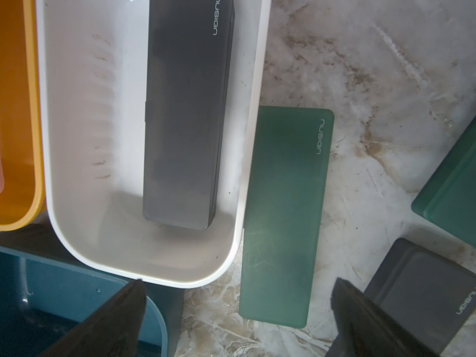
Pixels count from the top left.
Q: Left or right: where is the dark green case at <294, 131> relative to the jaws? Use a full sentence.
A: The lateral correction needed for the dark green case at <294, 131> is to the right.
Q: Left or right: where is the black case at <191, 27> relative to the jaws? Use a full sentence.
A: The lateral correction needed for the black case at <191, 27> is to the left.
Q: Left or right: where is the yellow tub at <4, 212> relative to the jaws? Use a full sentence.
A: The lateral correction needed for the yellow tub at <4, 212> is to the left.
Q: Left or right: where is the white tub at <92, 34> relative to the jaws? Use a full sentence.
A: The lateral correction needed for the white tub at <92, 34> is to the left.
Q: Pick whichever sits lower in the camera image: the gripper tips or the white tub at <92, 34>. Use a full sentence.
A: The gripper tips are lower in the camera image.
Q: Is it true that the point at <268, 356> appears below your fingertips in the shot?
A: Yes.
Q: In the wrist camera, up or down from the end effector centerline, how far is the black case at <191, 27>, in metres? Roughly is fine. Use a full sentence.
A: The TCP, moving up or down in the tool frame to center on the black case at <191, 27>, needs to go 0.12 m up.
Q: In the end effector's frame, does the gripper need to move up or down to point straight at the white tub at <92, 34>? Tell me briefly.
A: Go up.
